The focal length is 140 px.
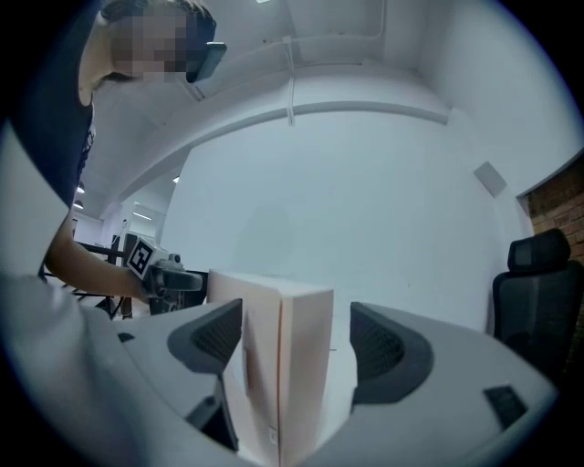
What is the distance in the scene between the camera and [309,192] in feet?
2.170

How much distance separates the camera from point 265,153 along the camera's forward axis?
0.795m

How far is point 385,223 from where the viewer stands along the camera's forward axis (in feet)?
1.799

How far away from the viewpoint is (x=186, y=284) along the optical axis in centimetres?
18.6

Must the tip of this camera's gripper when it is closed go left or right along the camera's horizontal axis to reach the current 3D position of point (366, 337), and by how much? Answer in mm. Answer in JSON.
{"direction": "right", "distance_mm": 47}

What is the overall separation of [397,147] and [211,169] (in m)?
1.263

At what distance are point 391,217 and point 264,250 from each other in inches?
24.18

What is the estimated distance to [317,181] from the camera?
66.8 cm

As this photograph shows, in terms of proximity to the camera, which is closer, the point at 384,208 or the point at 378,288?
the point at 378,288

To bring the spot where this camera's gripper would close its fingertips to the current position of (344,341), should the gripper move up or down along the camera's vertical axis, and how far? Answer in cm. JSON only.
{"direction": "down", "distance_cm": 39.1}

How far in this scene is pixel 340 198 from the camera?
621 millimetres

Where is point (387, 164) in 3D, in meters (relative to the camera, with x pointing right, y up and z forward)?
(0.504, 0.375, 0.610)

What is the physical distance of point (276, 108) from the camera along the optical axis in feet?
2.715

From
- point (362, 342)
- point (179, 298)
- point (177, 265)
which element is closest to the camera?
point (362, 342)

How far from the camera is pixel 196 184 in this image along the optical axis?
884 millimetres

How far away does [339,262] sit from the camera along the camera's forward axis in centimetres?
55.3

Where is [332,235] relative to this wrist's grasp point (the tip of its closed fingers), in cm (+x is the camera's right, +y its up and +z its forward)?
(17.7, 4.5, 48.1)

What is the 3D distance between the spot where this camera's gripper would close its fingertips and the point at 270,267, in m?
0.525

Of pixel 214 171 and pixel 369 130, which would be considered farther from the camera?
pixel 214 171

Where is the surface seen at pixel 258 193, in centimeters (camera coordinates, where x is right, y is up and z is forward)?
(-19.2, 22.1, 72.6)

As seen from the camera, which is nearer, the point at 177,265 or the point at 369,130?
the point at 177,265

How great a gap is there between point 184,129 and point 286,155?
1613mm

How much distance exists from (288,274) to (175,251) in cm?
83.0

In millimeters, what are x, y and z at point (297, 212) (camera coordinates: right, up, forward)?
(20, 101, 649)

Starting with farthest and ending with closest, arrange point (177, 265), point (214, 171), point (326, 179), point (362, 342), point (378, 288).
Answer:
point (214, 171), point (326, 179), point (378, 288), point (177, 265), point (362, 342)

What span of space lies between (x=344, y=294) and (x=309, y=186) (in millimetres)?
525

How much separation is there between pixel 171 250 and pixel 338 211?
113.2 centimetres
